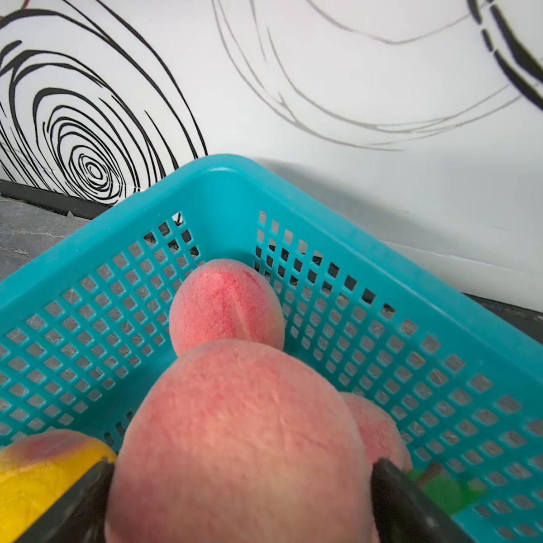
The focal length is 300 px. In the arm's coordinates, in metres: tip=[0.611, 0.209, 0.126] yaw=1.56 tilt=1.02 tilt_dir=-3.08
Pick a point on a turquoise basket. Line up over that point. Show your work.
Turquoise basket: at (54, 353)
Where the gripper would land: (244, 442)
Gap right in the image: about -0.117 m
Gap up in the image: about 0.046 m
Image right, in the arm's axes = (cos(yaw), sin(yaw)) = (cos(1.56), sin(1.56)) = (0.011, 1.000)
Image up, in the arm's axes = (-sin(yaw), cos(yaw)) = (-1.000, 0.011)
Move = gap right * image right + gap up * image up = -0.117 * (0.011, 1.000) + 0.046 * (-1.000, 0.011) = (-0.047, -0.116) m
Target = tip + move = (0.611, 0.209) + (-0.047, -0.116) = (0.564, 0.093) m
Distance to move = sqrt((-0.047)^2 + (-0.116)^2) = 0.125 m
Lined up before the move (within 0.02 m)? 0.125 >= 0.02, so no
